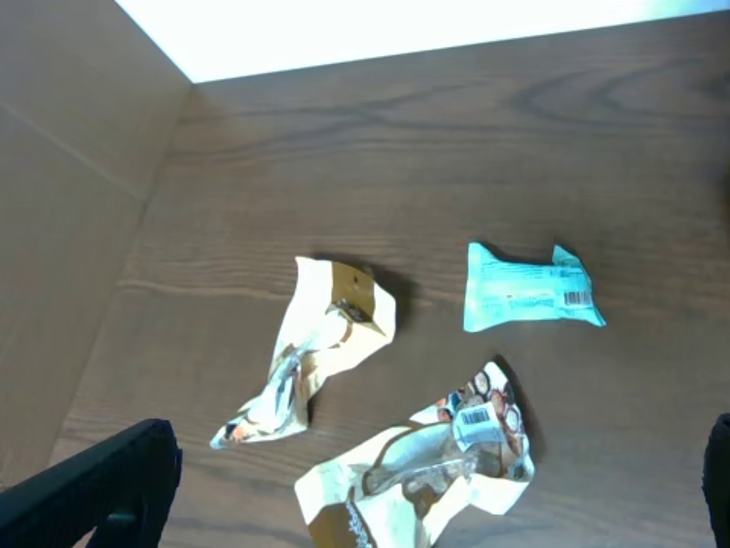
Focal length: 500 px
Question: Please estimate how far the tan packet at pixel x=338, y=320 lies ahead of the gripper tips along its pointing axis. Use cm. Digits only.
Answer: 33.7

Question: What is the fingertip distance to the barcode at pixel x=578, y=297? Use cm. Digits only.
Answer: 36.2

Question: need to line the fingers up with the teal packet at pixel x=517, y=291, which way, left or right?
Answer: right

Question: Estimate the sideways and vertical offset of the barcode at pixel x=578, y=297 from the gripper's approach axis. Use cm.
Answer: 14.5 right and 13.4 down

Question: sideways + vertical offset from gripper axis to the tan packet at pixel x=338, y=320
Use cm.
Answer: 7.0 left and 17.7 down

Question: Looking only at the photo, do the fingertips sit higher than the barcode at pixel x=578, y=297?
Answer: no

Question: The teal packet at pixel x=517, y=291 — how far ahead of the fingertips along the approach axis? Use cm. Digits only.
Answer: 32.0

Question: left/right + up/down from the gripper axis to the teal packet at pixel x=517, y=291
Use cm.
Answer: 9.5 right and 13.6 down

